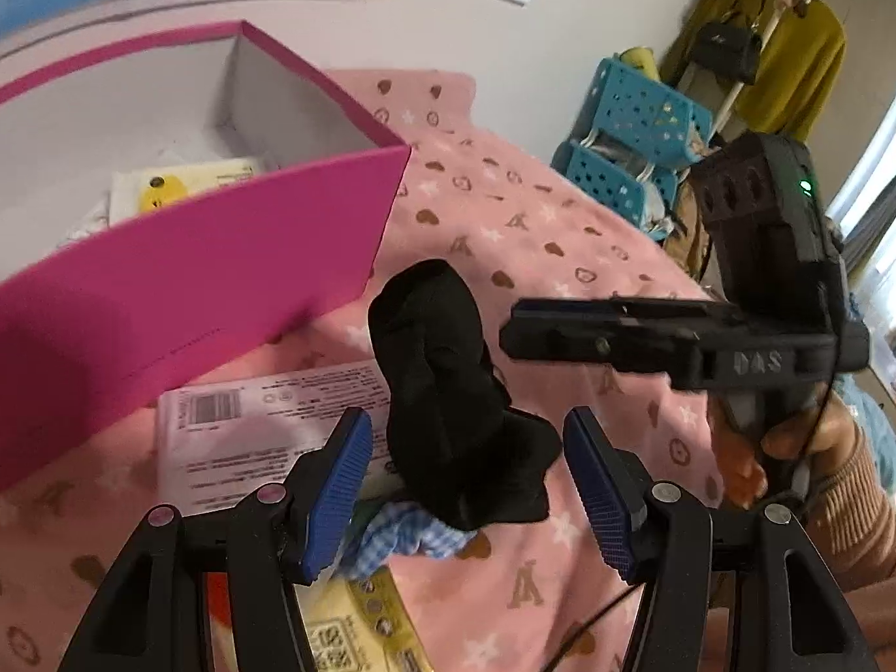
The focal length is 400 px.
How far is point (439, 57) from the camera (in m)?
0.451
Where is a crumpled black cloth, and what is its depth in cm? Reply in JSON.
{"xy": [460, 407], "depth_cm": 12.6}
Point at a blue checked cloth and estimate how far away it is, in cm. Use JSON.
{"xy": [401, 535], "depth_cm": 12.8}
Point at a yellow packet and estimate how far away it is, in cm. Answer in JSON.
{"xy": [362, 629], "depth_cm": 10.5}
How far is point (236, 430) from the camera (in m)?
0.141
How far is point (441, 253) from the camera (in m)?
0.290
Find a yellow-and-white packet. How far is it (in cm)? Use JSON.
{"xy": [186, 182], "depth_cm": 21.0}
